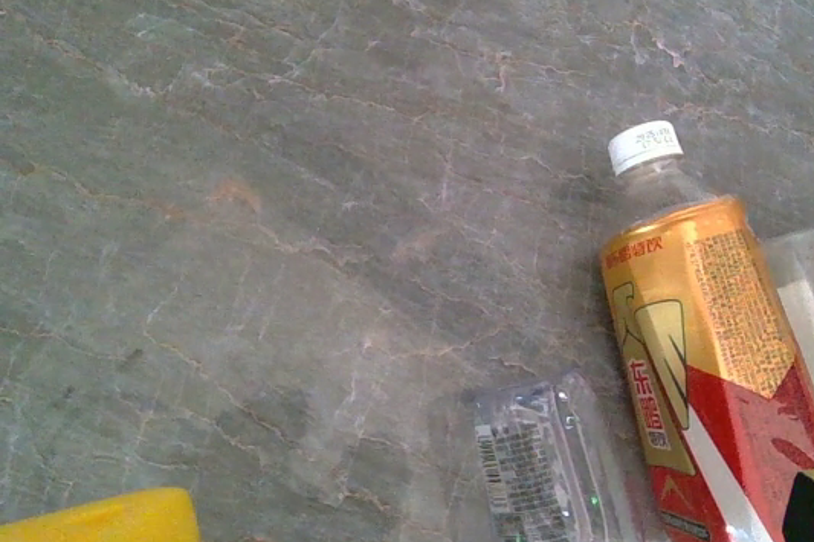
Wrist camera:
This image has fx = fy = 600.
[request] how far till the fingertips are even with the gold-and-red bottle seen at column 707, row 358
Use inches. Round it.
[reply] 5 in
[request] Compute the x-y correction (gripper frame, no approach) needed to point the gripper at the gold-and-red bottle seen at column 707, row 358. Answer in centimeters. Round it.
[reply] right by 8 cm, down by 5 cm
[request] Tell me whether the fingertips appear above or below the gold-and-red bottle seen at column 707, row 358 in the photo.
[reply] below
